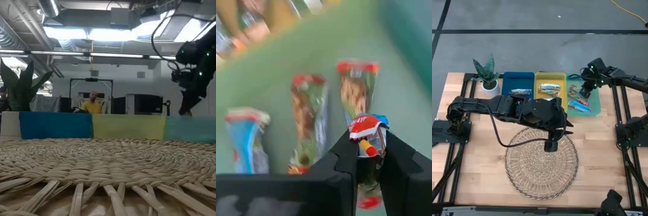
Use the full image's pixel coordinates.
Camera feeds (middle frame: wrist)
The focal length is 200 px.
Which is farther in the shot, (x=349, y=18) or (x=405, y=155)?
(x=349, y=18)

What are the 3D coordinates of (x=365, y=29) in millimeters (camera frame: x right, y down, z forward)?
(46, -87, 206)

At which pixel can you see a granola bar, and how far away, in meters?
(367, 128), 0.088 meters

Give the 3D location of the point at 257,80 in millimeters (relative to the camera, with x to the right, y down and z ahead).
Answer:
(-67, -28, 204)

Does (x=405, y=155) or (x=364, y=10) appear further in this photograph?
(x=364, y=10)

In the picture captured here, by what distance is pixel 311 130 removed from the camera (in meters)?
0.18

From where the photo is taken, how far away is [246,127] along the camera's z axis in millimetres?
186

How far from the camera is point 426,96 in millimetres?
190

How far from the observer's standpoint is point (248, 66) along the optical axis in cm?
20.8

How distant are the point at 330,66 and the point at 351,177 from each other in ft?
0.53

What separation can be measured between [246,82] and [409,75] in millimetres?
170

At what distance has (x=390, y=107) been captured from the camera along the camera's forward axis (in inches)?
7.64

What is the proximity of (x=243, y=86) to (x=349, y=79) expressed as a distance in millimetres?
108

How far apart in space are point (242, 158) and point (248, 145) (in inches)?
0.49

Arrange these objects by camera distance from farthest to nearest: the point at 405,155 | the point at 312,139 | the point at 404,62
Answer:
the point at 404,62 → the point at 312,139 → the point at 405,155

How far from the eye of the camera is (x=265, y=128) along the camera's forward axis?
0.20m

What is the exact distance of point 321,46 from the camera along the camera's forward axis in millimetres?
205

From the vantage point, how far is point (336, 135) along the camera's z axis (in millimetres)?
189
